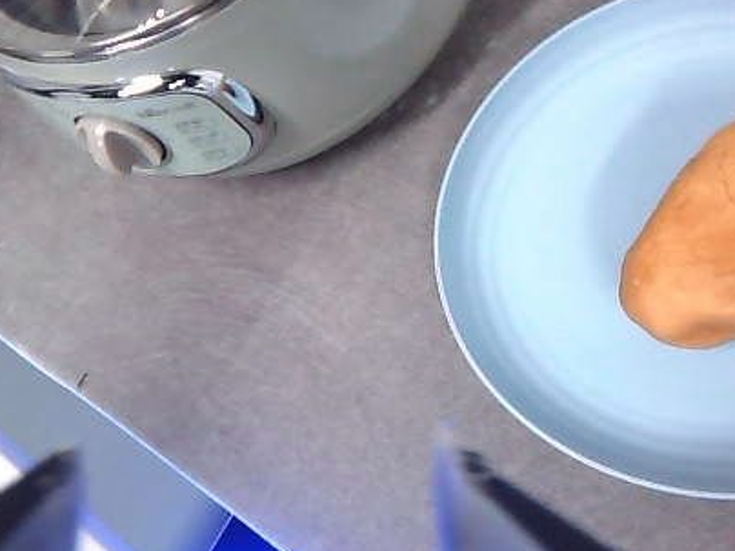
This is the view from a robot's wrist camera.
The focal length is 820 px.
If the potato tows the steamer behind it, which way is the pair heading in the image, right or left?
Right.

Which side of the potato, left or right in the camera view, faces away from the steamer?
Right.

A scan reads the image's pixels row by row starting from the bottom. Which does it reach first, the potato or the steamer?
The potato.

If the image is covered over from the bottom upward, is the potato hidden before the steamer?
Yes.

